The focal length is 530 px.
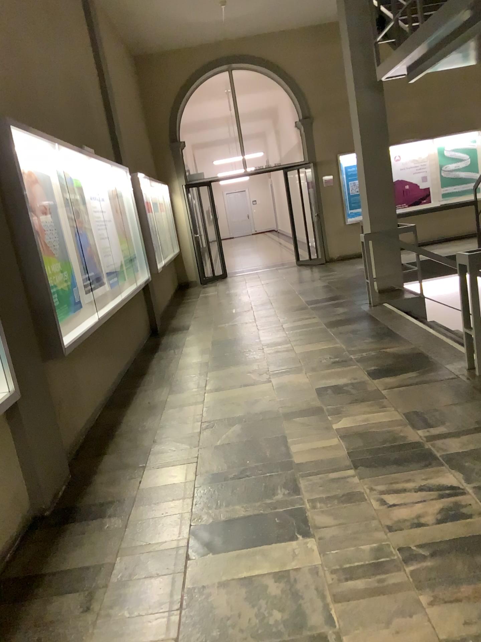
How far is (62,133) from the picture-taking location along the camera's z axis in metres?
4.90

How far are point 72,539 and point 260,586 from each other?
1075 mm

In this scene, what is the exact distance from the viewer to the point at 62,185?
14.2ft

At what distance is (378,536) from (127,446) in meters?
1.93

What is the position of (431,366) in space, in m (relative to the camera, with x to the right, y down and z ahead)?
(1.51, 0.41, 4.20)

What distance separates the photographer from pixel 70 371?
368 centimetres

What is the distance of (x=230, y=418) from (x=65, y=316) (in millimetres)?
1426

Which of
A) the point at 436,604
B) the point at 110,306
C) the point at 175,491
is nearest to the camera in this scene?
the point at 436,604

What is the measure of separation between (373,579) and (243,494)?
920 mm

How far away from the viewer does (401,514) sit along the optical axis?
240 centimetres

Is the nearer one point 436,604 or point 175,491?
point 436,604

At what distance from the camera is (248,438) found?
3471mm

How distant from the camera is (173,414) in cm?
411

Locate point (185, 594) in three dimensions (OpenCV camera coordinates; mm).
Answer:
(-215, 1115, 2117)

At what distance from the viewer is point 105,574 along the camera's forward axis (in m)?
2.34

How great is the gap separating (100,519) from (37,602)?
575mm

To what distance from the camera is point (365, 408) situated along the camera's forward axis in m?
3.61

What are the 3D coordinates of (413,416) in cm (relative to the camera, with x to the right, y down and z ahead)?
(110, 65, 337)

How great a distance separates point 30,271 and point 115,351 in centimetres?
188

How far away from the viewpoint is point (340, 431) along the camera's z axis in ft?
11.0

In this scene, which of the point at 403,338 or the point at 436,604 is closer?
the point at 436,604

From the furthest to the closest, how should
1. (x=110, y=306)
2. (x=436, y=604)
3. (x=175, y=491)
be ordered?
(x=110, y=306)
(x=175, y=491)
(x=436, y=604)
